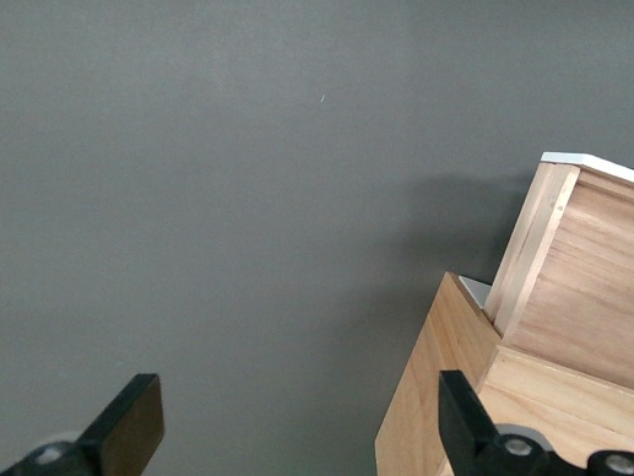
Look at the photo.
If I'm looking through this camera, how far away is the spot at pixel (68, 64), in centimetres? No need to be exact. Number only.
55
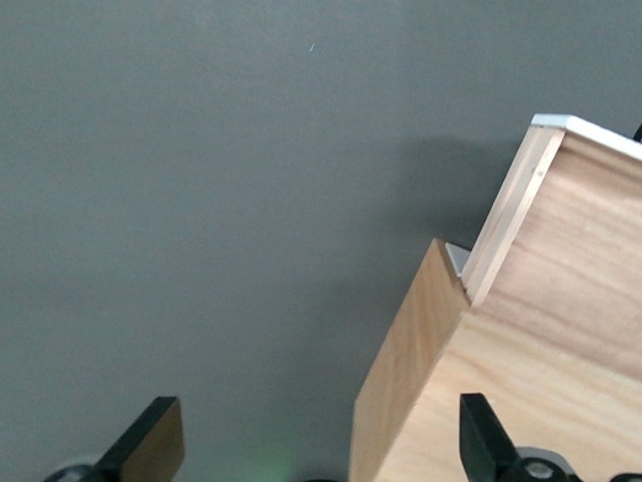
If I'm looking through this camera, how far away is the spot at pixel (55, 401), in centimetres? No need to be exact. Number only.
72
